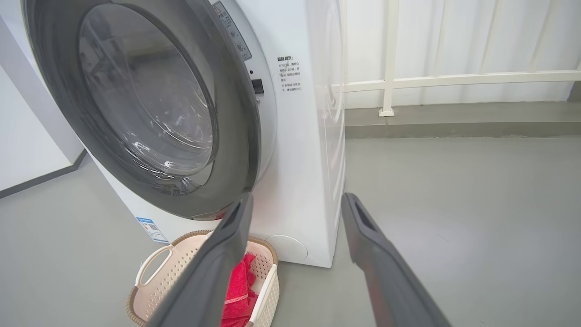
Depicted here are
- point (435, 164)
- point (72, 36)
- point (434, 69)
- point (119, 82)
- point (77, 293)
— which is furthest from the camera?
point (434, 69)

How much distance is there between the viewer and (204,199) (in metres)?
0.485

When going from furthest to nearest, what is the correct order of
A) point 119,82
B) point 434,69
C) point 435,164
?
point 434,69 > point 435,164 > point 119,82

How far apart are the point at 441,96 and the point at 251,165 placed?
53.63 inches

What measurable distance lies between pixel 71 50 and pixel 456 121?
1396mm

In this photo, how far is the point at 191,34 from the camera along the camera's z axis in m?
0.292

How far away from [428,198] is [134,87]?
923mm

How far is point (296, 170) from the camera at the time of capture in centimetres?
42.6

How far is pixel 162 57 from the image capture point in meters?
0.387

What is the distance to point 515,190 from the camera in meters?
0.736

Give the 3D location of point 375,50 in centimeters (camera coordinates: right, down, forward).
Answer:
(46.3, -70.6, 117.5)

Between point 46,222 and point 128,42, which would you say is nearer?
point 128,42

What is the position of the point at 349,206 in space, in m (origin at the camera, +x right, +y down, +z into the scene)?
(0.027, 0.011, 0.099)

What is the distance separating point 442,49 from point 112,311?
167.9 centimetres

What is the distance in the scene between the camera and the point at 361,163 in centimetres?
102.7

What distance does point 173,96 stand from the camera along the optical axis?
44.4 centimetres

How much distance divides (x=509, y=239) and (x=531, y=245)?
5.0 cm

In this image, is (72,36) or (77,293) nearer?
(72,36)

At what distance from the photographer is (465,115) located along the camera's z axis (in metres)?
1.091

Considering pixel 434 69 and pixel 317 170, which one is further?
pixel 434 69

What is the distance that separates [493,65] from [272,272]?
1.419 metres

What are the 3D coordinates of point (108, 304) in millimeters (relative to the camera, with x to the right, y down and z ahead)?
(-538, 367, 632)

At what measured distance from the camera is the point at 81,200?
1200mm
